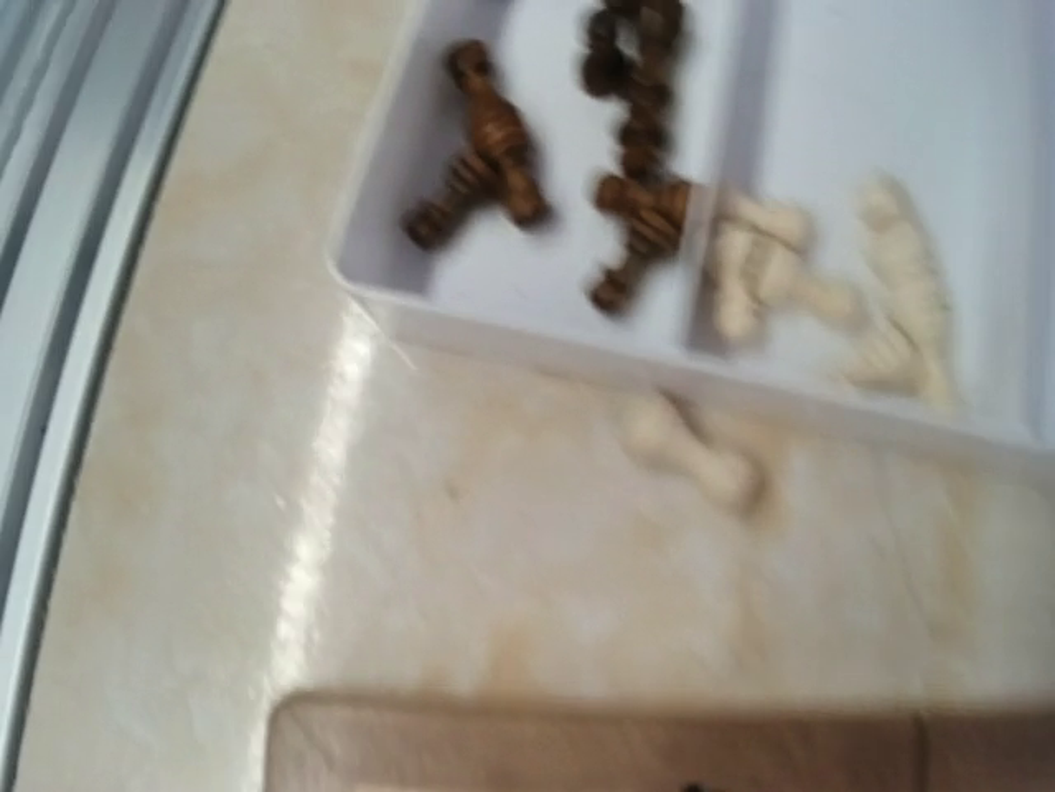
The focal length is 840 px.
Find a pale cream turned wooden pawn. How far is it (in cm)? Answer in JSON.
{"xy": [661, 441], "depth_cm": 20.8}
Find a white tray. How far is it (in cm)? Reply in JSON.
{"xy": [808, 98], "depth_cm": 22.5}
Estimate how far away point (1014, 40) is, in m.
0.22
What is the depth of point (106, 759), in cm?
20.2
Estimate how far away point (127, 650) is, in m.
0.21
